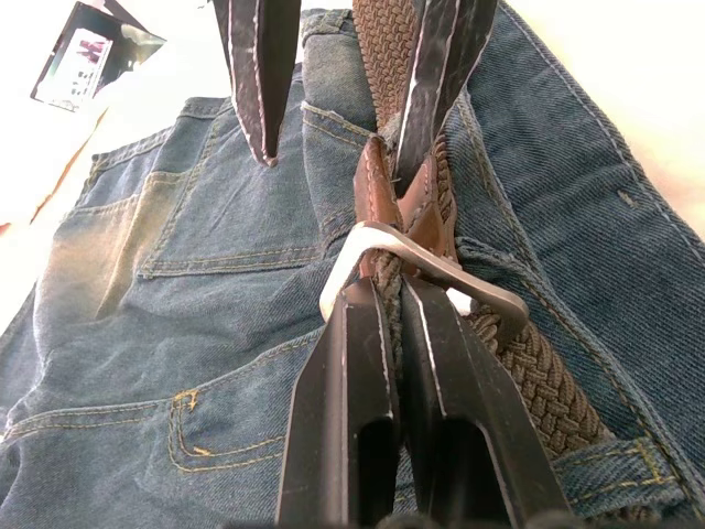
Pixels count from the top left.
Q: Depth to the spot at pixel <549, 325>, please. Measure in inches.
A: 4.6 in
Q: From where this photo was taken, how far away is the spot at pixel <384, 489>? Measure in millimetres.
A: 66 mm
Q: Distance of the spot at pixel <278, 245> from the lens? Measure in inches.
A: 8.5 in
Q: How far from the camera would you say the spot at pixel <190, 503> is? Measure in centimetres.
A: 16.5 cm
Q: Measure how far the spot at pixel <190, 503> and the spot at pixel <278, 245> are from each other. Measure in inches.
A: 4.5 in
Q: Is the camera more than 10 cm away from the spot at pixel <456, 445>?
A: no
